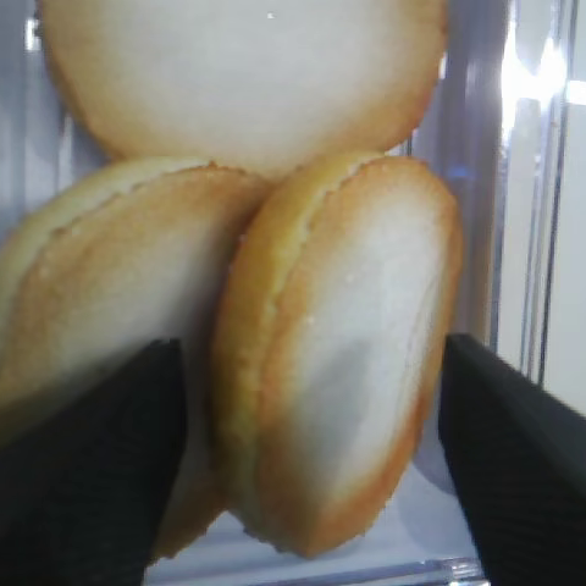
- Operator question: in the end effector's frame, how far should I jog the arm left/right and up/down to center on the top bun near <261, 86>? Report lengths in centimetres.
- Left by 1.1 centimetres / up by 5.8 centimetres.
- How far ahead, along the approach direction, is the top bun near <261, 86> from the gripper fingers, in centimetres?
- 4.6 centimetres.
